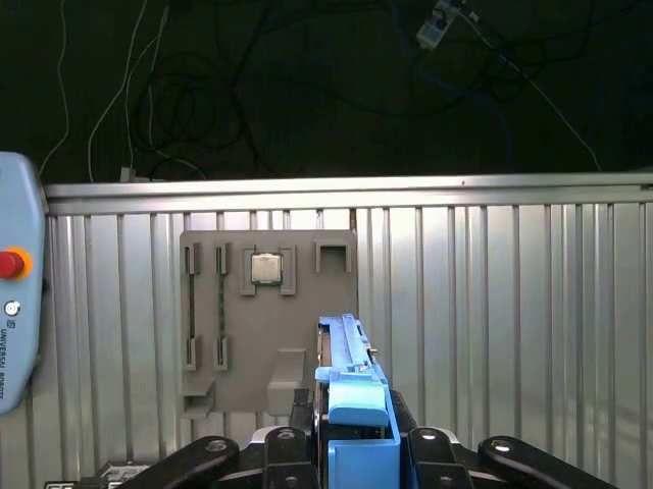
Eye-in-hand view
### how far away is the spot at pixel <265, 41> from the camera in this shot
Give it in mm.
1295 millimeters

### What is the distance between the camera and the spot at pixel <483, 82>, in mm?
1330 millimeters

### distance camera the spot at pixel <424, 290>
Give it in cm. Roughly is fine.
49 centimeters

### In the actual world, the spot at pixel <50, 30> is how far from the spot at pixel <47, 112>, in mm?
266 millimeters

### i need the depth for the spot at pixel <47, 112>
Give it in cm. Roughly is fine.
129 centimeters

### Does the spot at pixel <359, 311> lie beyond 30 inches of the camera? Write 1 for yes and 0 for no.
0

